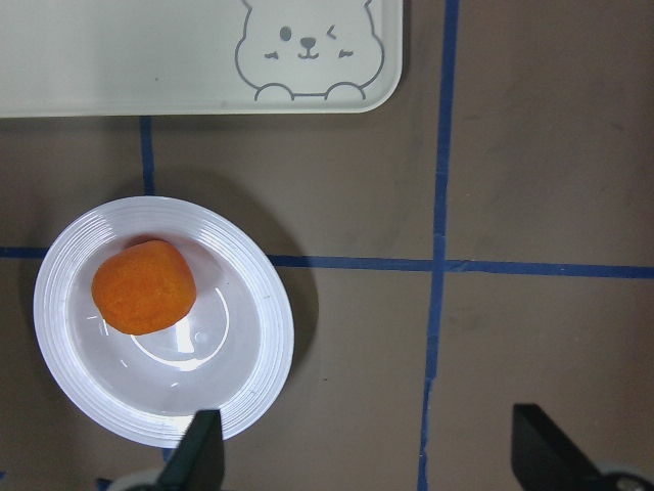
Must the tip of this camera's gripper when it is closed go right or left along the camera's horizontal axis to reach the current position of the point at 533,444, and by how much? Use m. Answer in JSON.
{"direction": "right", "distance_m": 0.045}

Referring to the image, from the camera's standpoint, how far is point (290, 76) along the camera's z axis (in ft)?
1.218

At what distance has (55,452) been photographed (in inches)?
18.61

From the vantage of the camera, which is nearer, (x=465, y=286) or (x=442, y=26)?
(x=442, y=26)

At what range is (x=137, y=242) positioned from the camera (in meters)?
0.388

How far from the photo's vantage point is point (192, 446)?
12.1 centimetres

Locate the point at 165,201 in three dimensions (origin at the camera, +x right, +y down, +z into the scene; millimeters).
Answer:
(-132, -32, 370)

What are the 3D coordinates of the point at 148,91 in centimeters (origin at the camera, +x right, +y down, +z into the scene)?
(-15.0, -12.2, 38.3)

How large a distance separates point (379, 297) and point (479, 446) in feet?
0.550

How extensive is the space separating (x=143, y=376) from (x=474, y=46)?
39.4 centimetres

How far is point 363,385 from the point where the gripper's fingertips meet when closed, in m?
0.274

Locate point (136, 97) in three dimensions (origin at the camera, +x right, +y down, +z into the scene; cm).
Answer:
(-16.0, -11.8, 38.4)

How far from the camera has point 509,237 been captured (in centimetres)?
38.5

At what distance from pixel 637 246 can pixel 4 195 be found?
1.767 feet

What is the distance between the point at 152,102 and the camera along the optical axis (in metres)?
0.384

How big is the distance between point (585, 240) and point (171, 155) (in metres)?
0.346

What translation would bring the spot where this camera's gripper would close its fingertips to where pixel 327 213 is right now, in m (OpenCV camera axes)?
(-0.016, -0.084, 0.234)

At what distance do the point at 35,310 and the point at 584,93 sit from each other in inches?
18.74

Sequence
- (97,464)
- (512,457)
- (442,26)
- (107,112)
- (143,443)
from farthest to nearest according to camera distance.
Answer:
(97,464) → (143,443) → (107,112) → (442,26) → (512,457)

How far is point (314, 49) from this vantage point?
36.5 centimetres

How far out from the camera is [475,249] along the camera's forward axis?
1.276 feet

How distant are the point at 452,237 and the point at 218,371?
0.238 meters

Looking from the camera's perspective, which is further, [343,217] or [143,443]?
[143,443]

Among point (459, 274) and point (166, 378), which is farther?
point (166, 378)

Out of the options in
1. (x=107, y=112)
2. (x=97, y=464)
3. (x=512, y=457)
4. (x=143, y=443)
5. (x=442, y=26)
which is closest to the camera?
(x=512, y=457)

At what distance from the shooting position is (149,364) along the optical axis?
0.428 meters

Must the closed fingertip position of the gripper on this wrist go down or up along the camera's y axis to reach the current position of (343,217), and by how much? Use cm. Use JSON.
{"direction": "up", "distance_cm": 8.1}
